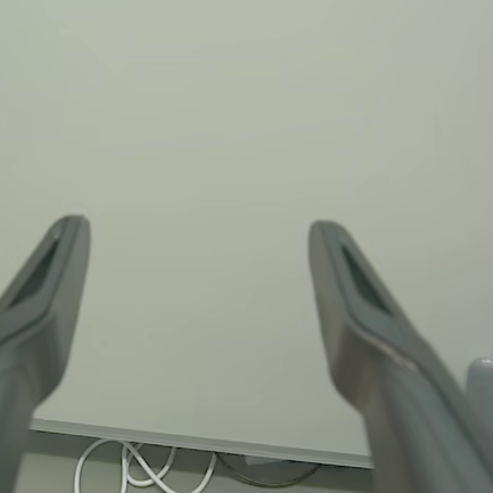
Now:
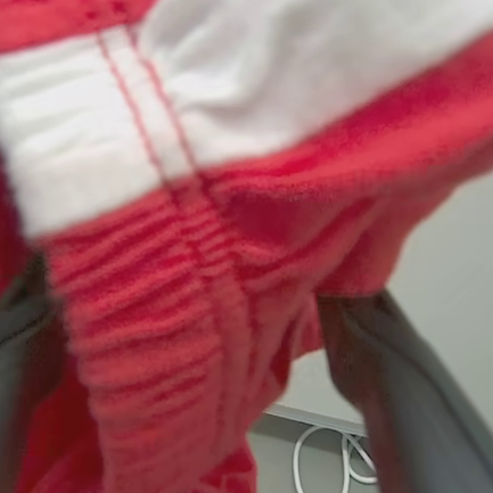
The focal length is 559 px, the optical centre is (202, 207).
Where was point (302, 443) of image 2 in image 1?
[85, 458]
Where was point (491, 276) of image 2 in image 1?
[237, 282]
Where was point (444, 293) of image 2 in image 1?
[201, 299]
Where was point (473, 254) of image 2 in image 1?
[221, 264]
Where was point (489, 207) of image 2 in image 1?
[231, 223]
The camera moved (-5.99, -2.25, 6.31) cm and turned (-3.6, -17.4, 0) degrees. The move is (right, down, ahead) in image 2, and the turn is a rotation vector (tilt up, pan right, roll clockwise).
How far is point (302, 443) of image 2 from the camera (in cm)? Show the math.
In image 1: (85, 458)
Lens distortion: small
Corrected for the turn = (85, 458) rotated by (3.6, 17.4, 0) degrees = (257, 413)
Shift in x = 257 - 302 = -45 px
Pixels from centre = 257 - 202 = 55 px
Depth = (focal length * move right - pixels from centre * move ahead) / shift = (559 * (-5.99) - 55 * 6.31) / (-45) = (-3348.41 - 347.05) / (-45) = -3695.46 / (-45) = 82.1 cm
